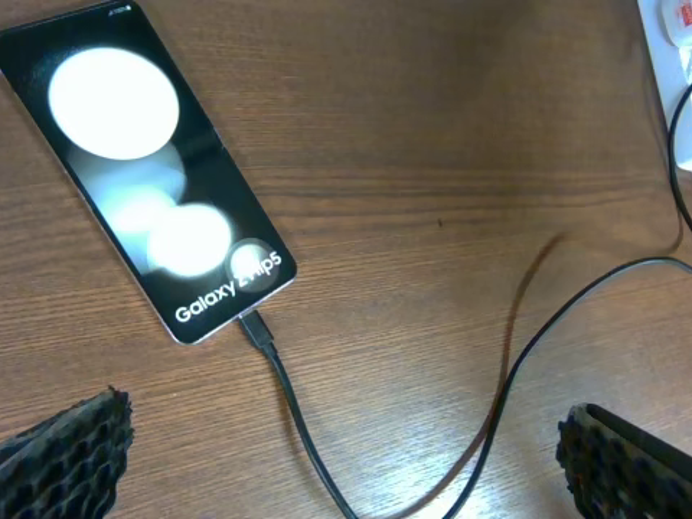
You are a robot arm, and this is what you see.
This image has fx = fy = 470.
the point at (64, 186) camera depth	22 cm.
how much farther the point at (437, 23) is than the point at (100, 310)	11 cm.
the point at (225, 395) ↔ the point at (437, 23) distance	28 cm.
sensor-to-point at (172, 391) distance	22 cm.
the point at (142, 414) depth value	22 cm.
